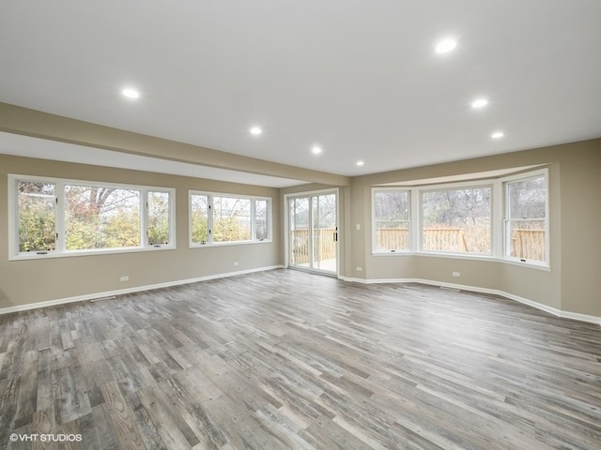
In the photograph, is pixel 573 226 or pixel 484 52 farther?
pixel 573 226

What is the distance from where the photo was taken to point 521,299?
4430 millimetres

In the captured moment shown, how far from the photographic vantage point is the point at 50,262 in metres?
4.45

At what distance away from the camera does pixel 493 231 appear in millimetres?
5016

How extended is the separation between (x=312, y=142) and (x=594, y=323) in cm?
465

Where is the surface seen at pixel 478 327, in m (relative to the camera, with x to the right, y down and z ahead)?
(2.39, 1.38, 3.42)

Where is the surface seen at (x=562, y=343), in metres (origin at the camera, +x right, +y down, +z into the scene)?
(3.06, 1.38, 2.96)

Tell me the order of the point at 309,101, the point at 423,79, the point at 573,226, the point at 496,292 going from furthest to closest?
the point at 496,292
the point at 573,226
the point at 309,101
the point at 423,79

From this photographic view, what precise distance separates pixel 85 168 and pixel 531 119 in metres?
6.92

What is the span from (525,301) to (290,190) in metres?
5.83

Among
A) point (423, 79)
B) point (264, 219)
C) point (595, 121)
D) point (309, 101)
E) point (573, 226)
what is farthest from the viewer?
point (264, 219)

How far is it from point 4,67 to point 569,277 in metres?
6.62

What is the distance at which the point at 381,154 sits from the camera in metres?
4.23

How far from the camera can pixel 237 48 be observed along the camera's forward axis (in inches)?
64.9

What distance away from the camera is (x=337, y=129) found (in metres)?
3.12

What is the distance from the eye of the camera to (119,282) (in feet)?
16.9

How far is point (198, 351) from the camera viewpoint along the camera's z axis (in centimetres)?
288

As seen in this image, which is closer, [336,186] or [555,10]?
[555,10]

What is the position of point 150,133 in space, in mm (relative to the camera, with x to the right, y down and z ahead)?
(-1870, -1143, 3172)

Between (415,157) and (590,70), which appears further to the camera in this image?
(415,157)

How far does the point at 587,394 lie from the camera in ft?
6.89

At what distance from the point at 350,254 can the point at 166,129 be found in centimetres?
476

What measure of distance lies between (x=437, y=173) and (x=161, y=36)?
4.90 meters
